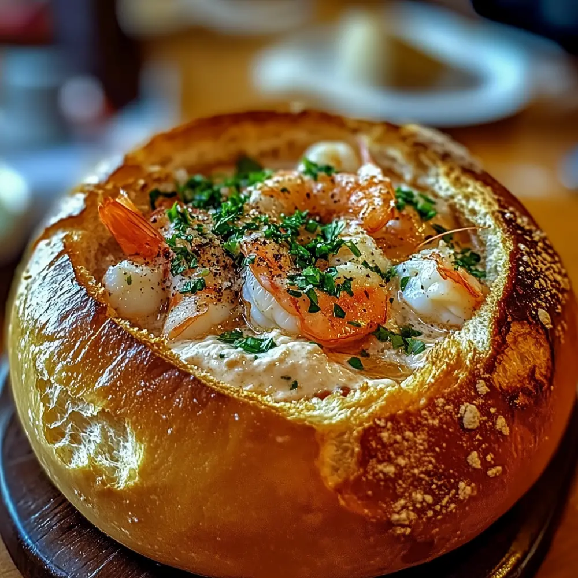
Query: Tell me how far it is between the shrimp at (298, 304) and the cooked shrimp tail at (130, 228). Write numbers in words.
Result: six centimetres
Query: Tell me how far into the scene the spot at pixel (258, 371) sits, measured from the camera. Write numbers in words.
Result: twenty-nine centimetres
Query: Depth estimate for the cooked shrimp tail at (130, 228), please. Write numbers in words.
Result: thirty-two centimetres
